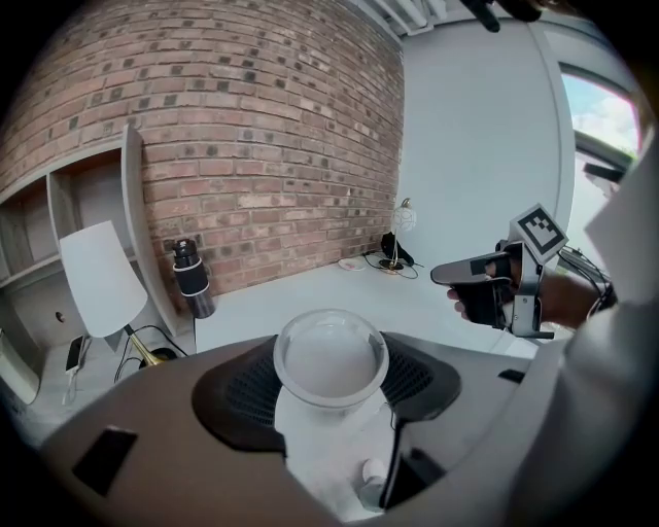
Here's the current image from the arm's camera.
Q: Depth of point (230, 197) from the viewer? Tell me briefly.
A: Roughly 0.452 m.
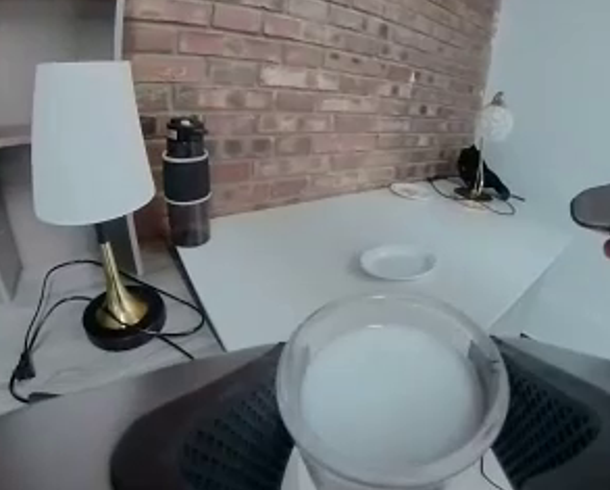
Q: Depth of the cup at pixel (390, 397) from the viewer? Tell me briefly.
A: Roughly 0.084 m.
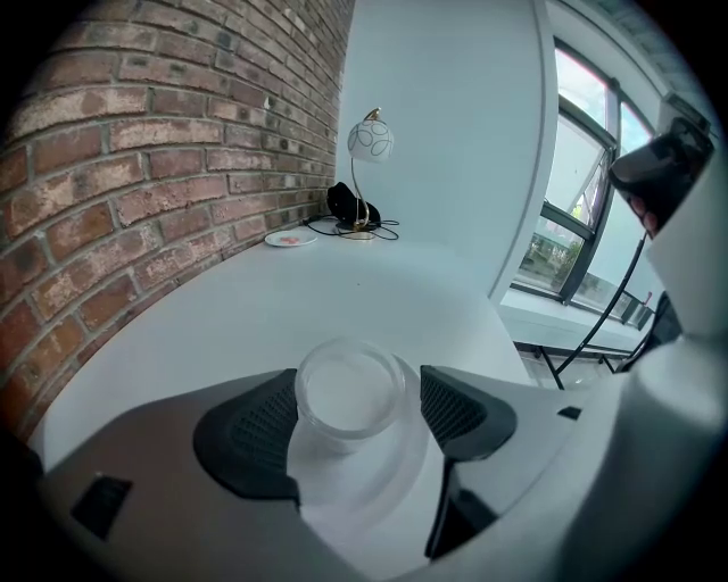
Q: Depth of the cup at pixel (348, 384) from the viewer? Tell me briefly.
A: Roughly 0.151 m.
